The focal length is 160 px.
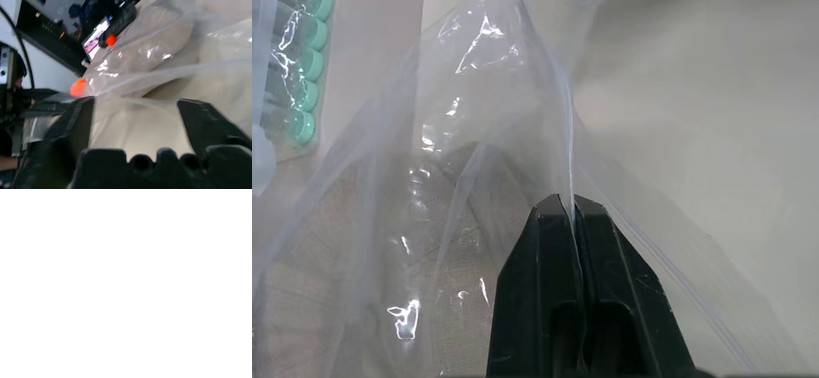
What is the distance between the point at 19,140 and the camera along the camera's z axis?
0.564ft

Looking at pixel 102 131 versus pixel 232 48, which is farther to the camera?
pixel 102 131

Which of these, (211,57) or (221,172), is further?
(211,57)

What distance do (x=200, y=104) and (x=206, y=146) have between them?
21 mm

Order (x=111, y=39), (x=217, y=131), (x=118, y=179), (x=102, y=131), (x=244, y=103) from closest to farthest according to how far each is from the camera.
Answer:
1. (x=118, y=179)
2. (x=217, y=131)
3. (x=244, y=103)
4. (x=102, y=131)
5. (x=111, y=39)

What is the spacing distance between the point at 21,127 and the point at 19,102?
1.08 inches

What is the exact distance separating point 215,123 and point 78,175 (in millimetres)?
59

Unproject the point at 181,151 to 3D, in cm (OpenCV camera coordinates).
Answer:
(6.1, 6.4, 17.0)

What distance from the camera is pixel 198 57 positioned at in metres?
0.22

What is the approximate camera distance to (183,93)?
206mm

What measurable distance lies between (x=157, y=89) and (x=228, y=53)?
103 mm

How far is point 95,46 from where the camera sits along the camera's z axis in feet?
3.51

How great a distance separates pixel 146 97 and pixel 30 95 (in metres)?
0.17

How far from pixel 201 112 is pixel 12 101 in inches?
7.23

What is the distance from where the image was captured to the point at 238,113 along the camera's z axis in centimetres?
14.8

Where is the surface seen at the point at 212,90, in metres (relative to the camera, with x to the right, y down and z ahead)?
(0.101, -0.003, 0.180)

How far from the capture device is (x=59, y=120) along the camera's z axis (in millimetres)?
71

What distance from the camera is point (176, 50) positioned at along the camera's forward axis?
0.23 m

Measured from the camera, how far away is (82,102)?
8.3cm

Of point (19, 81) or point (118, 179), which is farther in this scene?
point (19, 81)

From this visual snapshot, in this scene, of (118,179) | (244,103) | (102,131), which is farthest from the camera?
(102,131)

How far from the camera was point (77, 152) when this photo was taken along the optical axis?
0.240ft

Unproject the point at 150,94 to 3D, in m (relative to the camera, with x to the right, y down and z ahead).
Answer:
(0.041, 0.002, 0.255)
